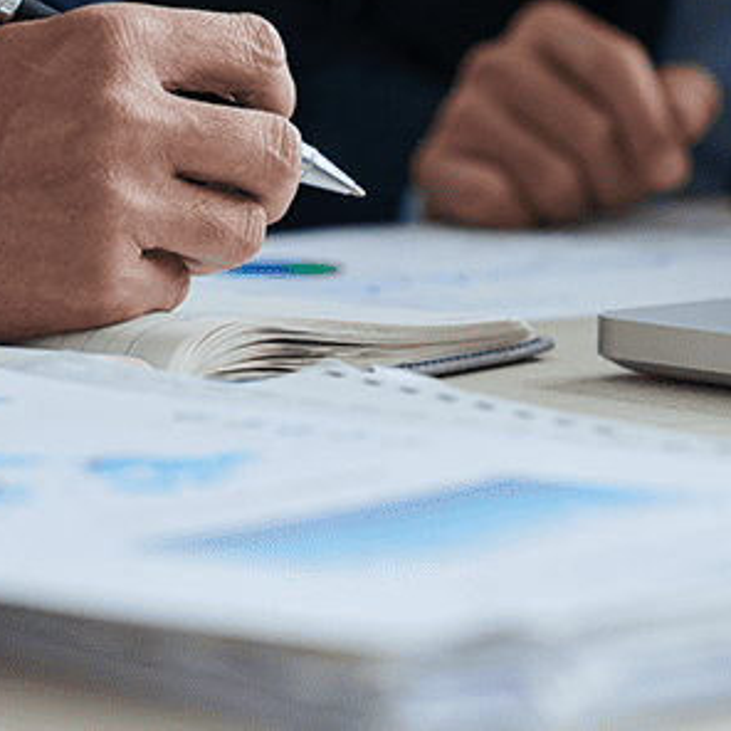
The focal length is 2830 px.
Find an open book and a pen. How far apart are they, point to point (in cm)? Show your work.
Open book: at (309, 342), depth ≈ 89.4 cm
Pen: at (35, 11), depth ≈ 94.6 cm
Difference in the image plane ≈ 14.4 cm
Depth difference = 94.6 − 89.4 = 5.2 cm
Straight-line distance = √(difference in the image plane² + depth difference²) = √(14.4² + 5.2²) = 15.3 cm
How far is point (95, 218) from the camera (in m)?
0.888
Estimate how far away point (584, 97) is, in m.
1.375
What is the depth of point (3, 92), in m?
0.905
